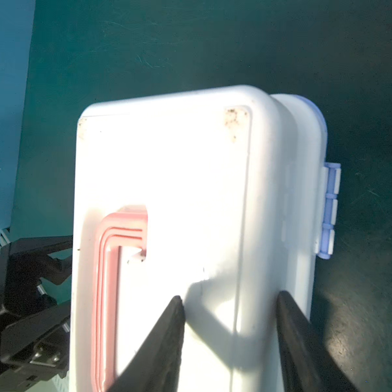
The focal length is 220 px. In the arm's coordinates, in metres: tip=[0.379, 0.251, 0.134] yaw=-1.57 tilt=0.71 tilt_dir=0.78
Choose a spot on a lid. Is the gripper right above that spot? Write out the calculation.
Lid: at (182, 162)
Where the gripper would land: (221, 311)
Offset right in the image ≈ -0.016 m
Offset up in the image ≈ 0.061 m
Image right, in the arm's axes = (cos(yaw), sin(yaw)) = (cos(-1.57), sin(-1.57)) = (0.001, -1.000)
Image up, in the arm's axes = (-sin(yaw), cos(yaw)) = (1.000, 0.001)
Move = offset right · image right + offset up · image up = -0.016 · (0.001, -1.000) + 0.061 · (1.000, 0.001) = (0.061, 0.016) m
Goal = tip + move = (0.379, 0.251) + (0.061, 0.016) = (0.440, 0.267) m
Length of the move = √(0.061² + 0.016²) = 0.063 m
Lined up (within 0.02 m)? 0.063 ≥ 0.02, so no
